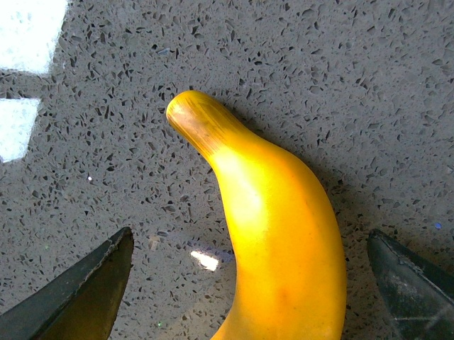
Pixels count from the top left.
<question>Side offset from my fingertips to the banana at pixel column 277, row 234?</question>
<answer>0.3 inches right</answer>
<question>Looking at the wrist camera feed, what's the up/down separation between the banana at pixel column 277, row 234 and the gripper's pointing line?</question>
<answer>0.5 inches up</answer>
